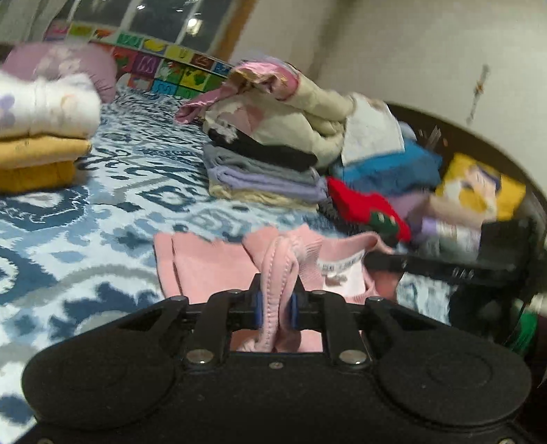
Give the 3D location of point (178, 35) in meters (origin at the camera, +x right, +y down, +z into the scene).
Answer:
(-0.605, -1.177, 1.243)

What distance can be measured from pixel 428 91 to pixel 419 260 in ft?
4.799

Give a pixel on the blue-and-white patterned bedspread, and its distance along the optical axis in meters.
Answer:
(66, 223), 0.220 meters

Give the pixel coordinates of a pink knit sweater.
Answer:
(206, 268)

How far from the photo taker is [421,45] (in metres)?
1.159

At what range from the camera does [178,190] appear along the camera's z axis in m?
0.418

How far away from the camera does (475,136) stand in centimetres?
92.4

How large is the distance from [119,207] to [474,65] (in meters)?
1.695

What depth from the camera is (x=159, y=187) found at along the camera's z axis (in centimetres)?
39.5

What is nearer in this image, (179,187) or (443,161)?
(179,187)

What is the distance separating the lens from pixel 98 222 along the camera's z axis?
251mm

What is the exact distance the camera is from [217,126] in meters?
0.509

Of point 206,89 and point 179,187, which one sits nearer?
point 179,187

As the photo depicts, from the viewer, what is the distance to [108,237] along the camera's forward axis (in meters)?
0.239

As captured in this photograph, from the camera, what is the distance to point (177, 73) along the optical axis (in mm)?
1385

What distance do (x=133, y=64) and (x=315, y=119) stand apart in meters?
1.201

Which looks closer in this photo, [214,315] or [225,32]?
[214,315]

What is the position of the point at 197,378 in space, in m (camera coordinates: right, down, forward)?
(-0.018, 0.038, 0.052)

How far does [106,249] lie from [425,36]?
6.244 ft
